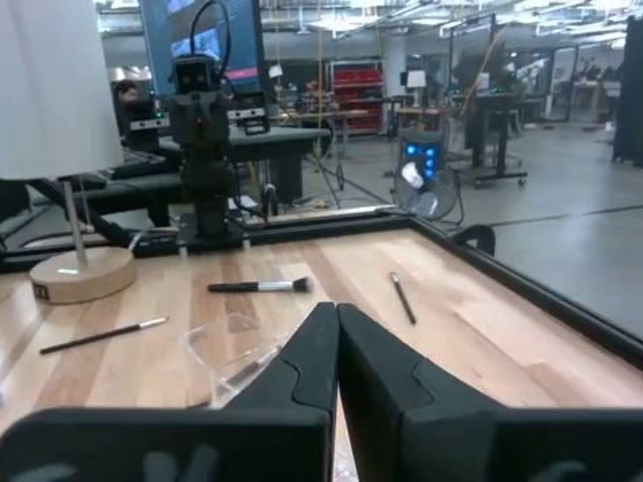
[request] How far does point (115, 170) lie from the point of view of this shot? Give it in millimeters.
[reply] 1042 mm
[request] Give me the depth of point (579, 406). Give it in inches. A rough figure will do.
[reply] 14 in
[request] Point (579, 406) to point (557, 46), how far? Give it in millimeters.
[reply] 5472 mm
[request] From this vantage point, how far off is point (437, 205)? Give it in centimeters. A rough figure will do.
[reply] 357 cm
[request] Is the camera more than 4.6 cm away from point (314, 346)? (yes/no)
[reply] yes
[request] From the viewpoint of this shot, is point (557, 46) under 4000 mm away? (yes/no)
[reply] no
